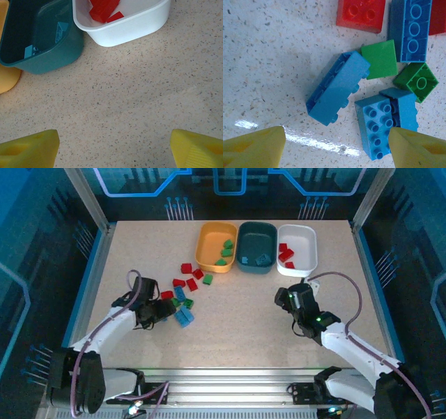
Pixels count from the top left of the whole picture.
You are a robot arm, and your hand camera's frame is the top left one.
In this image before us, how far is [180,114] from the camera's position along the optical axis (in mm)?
182

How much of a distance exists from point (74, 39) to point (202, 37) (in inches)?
8.17

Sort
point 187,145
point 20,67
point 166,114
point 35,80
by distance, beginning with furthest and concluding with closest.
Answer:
point 35,80
point 20,67
point 166,114
point 187,145

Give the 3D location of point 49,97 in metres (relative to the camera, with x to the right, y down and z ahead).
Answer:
(-0.120, 0.027, 0.267)

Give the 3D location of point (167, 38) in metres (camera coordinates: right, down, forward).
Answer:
(0.094, -0.076, 0.229)

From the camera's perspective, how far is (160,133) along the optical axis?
0.182 meters

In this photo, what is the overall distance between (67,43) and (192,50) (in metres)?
0.198

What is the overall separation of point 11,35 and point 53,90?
0.157m

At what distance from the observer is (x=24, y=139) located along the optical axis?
0.074 meters

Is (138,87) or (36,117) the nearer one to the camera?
(138,87)

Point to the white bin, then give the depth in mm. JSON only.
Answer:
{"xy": [139, 23], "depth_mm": 204}

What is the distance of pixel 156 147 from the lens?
0.178 m

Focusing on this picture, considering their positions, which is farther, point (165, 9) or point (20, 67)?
point (20, 67)

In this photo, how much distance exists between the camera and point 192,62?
0.201 meters

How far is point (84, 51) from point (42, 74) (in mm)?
108

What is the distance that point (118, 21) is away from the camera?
190 millimetres

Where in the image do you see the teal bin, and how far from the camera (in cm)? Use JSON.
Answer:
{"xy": [38, 30], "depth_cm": 35.3}

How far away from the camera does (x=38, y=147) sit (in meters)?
0.069

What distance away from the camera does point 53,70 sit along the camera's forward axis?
0.289 m
